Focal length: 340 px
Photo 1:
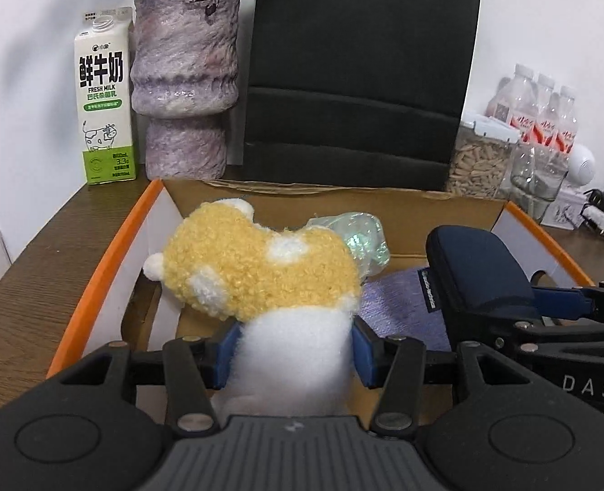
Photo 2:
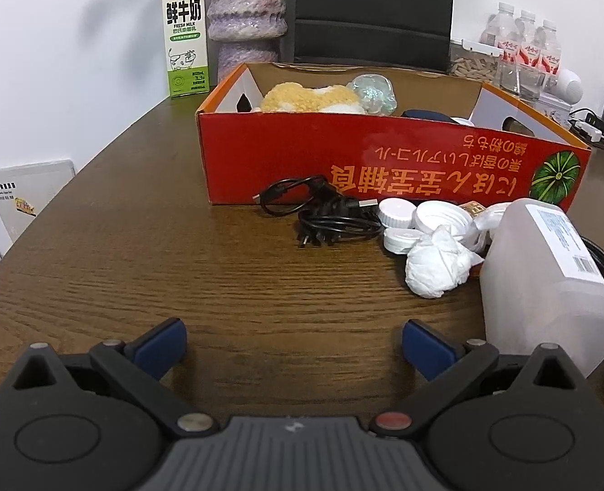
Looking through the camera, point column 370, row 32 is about forty-six centimetres away.
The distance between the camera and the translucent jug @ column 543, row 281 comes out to ten centimetres.
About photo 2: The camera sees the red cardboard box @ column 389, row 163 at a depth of twenty-two centimetres.
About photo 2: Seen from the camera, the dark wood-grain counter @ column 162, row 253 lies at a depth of twenty centimetres.
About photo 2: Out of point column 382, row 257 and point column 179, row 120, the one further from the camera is point column 179, row 120.
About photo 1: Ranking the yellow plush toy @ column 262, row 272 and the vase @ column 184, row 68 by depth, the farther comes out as the vase.
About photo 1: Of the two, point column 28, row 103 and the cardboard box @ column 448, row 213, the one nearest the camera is the cardboard box @ column 448, row 213.
